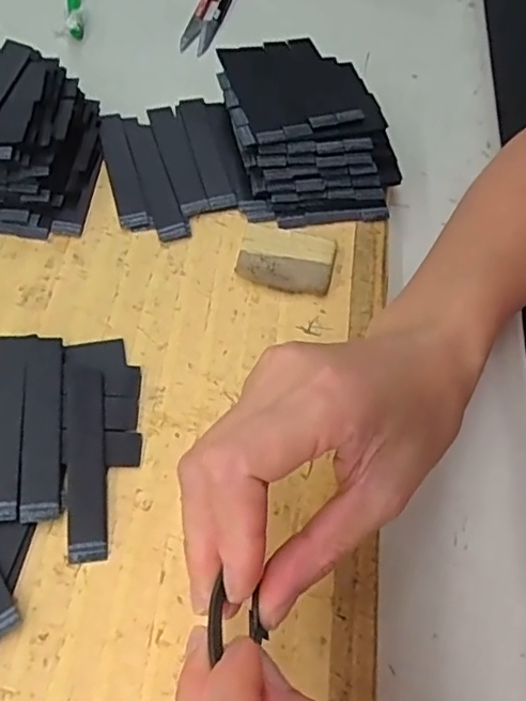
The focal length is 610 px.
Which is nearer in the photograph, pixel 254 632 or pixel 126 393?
pixel 254 632

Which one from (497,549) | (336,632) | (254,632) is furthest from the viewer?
(497,549)

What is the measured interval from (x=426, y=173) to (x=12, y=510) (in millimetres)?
323

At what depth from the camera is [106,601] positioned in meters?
0.270

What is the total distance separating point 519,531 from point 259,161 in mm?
246

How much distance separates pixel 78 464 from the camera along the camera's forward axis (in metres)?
0.293

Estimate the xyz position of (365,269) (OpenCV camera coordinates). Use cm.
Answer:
(5.9, -4.7, 35.6)

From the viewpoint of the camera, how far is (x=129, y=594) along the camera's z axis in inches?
10.71

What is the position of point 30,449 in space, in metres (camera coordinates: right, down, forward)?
(-0.110, 0.047, 0.290)

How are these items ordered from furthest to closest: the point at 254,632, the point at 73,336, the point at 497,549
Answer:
1. the point at 73,336
2. the point at 497,549
3. the point at 254,632

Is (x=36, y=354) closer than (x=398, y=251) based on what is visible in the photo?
Yes

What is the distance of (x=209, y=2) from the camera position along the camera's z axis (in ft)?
1.594

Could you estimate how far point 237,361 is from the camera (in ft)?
1.071

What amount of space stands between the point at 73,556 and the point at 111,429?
2.39 inches

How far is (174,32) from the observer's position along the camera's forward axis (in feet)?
1.535

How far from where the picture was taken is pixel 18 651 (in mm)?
259

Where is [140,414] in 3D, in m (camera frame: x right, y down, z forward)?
(-0.062, 0.032, 0.312)

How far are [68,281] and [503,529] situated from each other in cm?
26.5

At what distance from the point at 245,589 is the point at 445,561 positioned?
5.40 inches

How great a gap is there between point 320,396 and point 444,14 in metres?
0.442

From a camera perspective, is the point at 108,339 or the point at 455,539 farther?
the point at 108,339

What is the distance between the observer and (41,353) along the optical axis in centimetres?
31.5

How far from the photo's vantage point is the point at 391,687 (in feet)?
0.885
